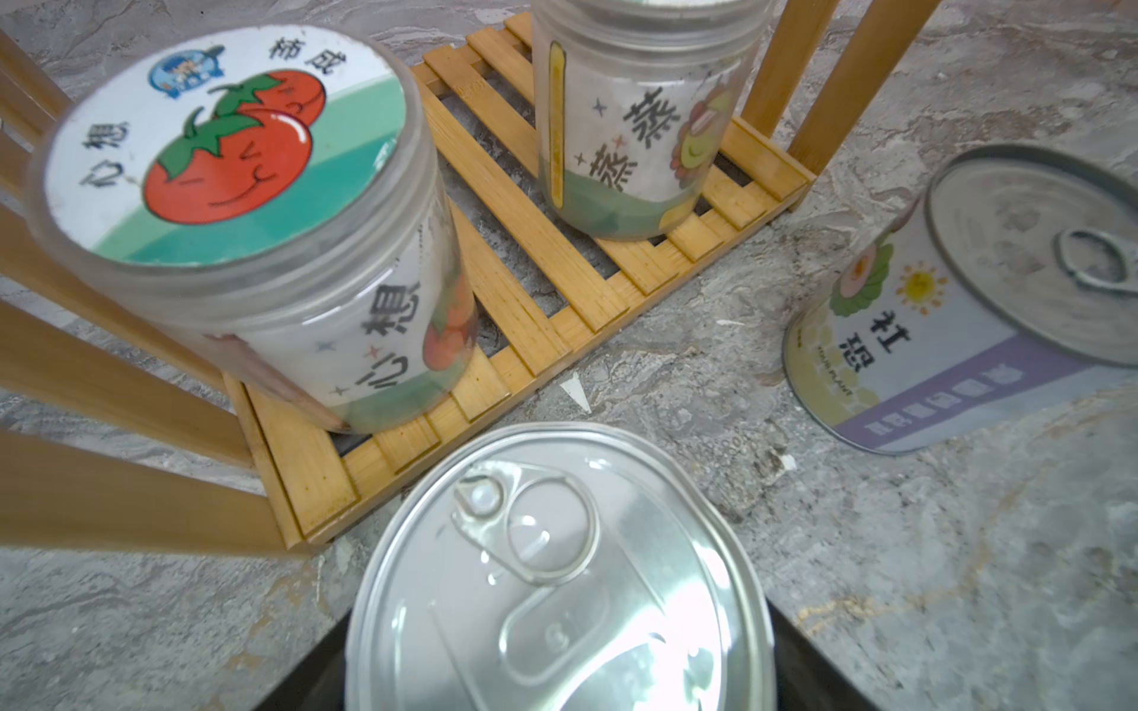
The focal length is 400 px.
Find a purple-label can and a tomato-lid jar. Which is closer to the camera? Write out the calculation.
Purple-label can: pixel (924, 344), depth: about 12.3 cm
Tomato-lid jar: pixel (246, 183), depth: about 7.9 cm
Depths: 7.9 < 12.3
Closer to the camera: tomato-lid jar
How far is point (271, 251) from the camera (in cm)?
7.4
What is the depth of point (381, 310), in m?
0.097
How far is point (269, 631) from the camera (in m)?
0.140
